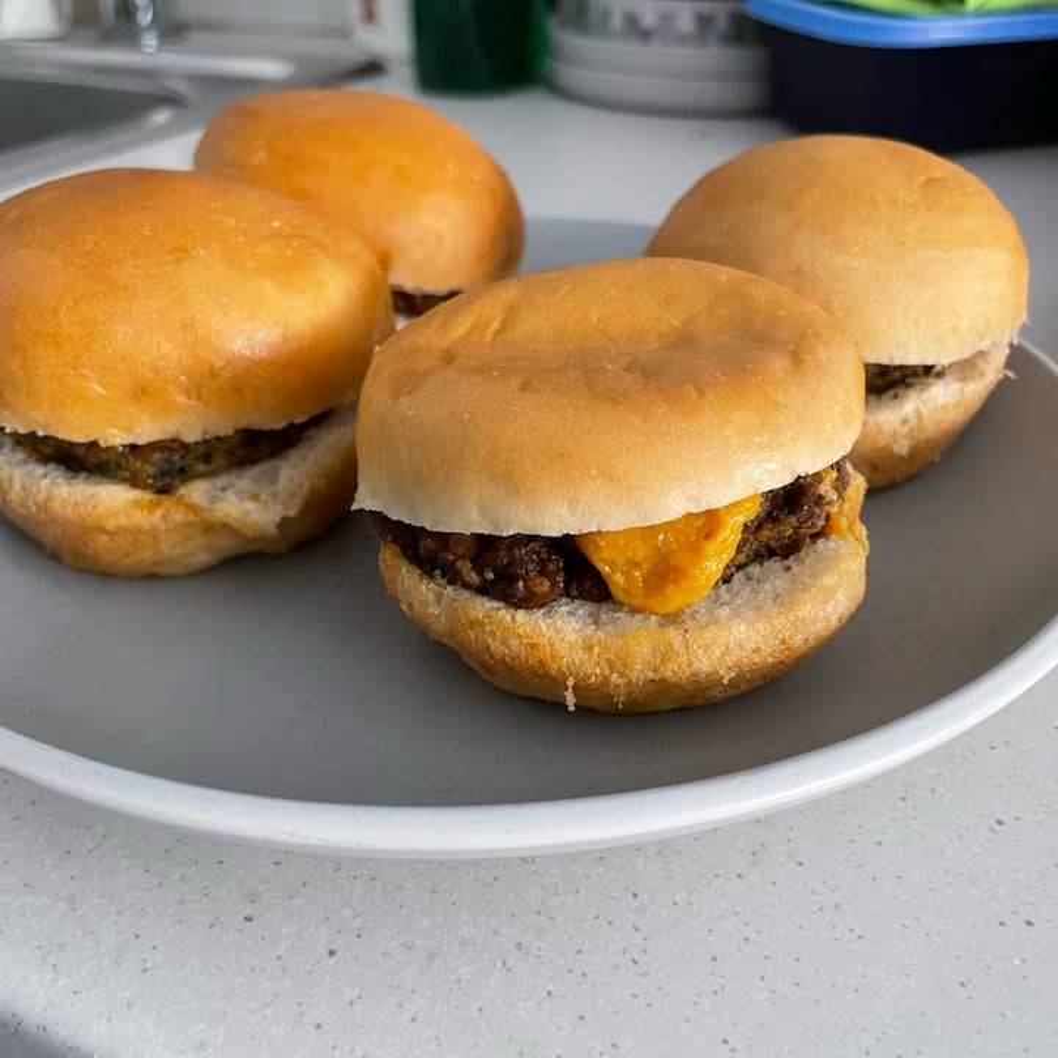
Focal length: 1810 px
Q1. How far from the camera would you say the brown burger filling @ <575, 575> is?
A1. about 0.287 m

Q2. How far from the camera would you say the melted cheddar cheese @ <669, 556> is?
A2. about 0.279 m

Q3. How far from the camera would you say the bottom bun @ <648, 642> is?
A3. about 0.281 m

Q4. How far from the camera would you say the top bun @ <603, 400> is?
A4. about 0.275 m

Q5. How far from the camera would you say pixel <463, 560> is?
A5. about 0.289 m

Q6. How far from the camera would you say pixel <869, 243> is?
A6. about 0.343 m

